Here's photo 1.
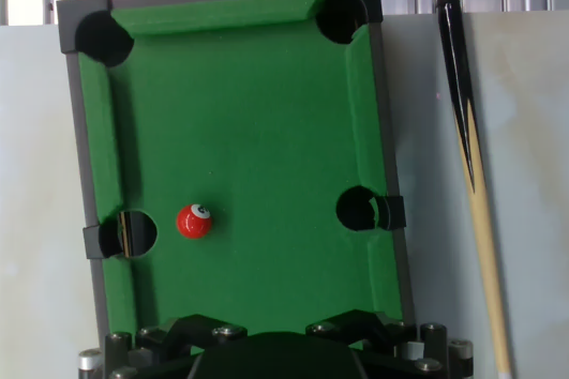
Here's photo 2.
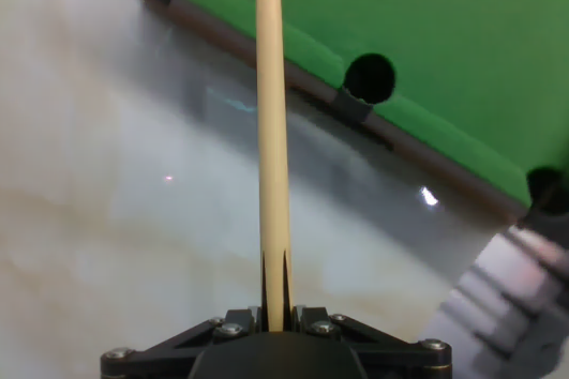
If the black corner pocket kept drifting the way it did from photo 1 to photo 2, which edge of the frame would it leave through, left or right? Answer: Right.
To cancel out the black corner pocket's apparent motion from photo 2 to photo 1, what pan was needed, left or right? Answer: Left.
